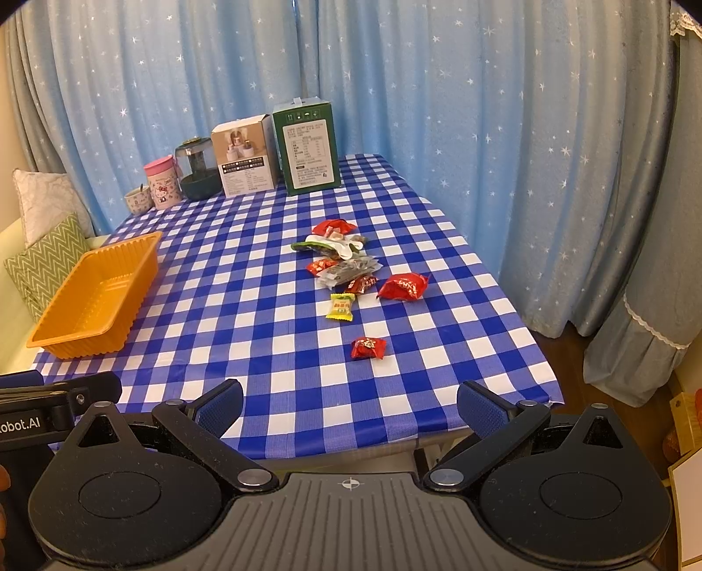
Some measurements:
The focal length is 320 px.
the small red candy at (367, 347) vs the larger red packet at (402, 286) nearer: the small red candy
lens-to-yellow-green candy at (341, 307) distance: 40.7 centimeters
depth difference (the spot at pixel (499, 194) farther than the spot at pixel (530, 92)): 28.3 centimeters
the spot at pixel (576, 399) range from camera: 102.5 centimeters
real distance the small red candy at (367, 347) to the yellow-green candy at (341, 307): 8.0 centimeters
range to the spot at pixel (260, 106): 91.2 centimeters
the spot at pixel (574, 398) distance to camera: 102.9 centimeters
the spot at pixel (268, 437) depth estimate: 28.5 centimeters
